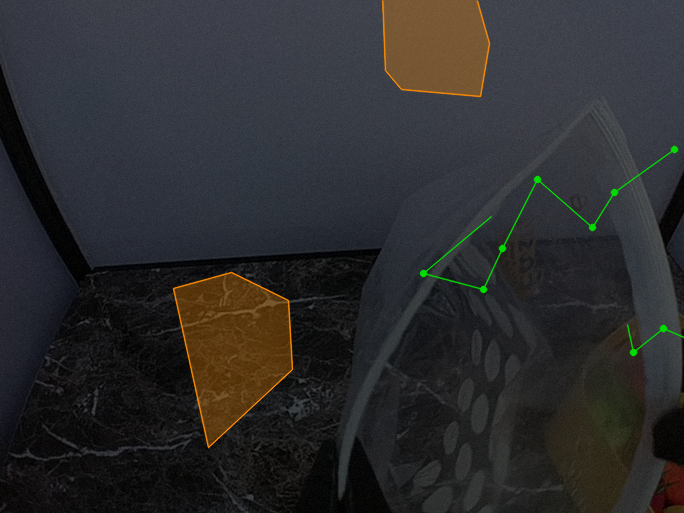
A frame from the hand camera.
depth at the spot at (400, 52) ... 399 millimeters
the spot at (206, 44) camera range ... 380 millimeters
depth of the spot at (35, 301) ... 472 millimeters
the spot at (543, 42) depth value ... 375 millimeters
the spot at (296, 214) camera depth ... 546 millimeters
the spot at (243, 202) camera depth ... 530 millimeters
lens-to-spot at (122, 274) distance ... 555 millimeters
